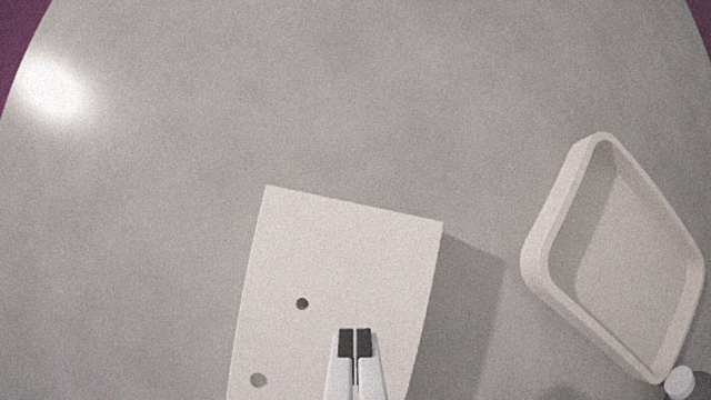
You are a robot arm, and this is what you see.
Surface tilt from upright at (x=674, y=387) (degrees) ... 0 degrees
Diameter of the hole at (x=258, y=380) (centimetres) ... 1.0 centimeters
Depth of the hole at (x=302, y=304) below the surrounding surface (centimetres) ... 1.0 centimeters
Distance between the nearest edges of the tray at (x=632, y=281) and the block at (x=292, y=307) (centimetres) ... 6.8 centimeters
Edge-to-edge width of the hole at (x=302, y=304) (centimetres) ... 0.7 centimeters
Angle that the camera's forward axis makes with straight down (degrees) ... 9 degrees
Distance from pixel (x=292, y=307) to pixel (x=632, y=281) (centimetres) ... 26.6 centimeters
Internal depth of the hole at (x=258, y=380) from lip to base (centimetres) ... 0.5 centimeters
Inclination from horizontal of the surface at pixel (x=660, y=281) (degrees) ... 0 degrees
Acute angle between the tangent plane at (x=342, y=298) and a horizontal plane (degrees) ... 0 degrees
